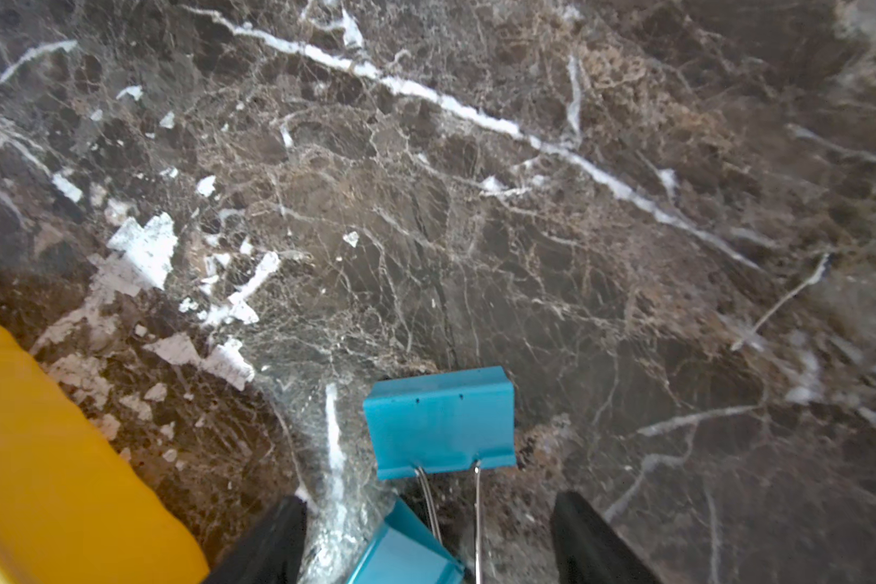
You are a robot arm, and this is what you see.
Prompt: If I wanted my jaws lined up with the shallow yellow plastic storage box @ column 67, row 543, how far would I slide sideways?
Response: 98 millimeters to the left

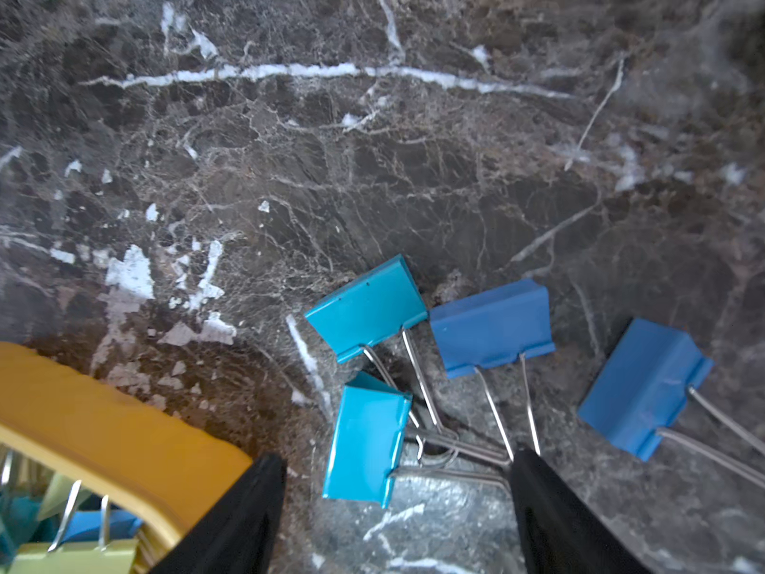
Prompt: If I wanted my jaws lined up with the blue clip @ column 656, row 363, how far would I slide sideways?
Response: 106 millimeters to the right

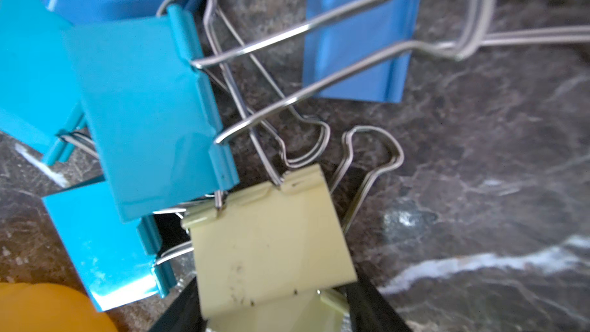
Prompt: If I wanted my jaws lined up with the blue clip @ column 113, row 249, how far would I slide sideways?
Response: 66 millimeters to the left

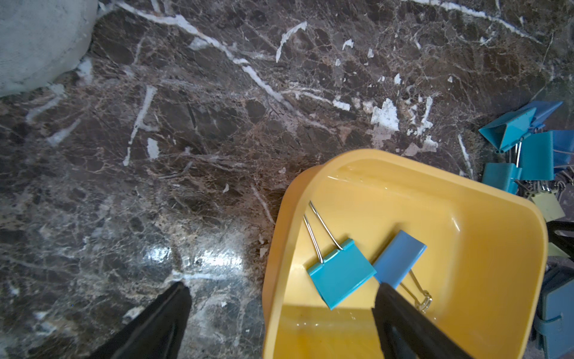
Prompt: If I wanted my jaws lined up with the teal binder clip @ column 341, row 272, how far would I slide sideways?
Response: 52 millimeters to the right

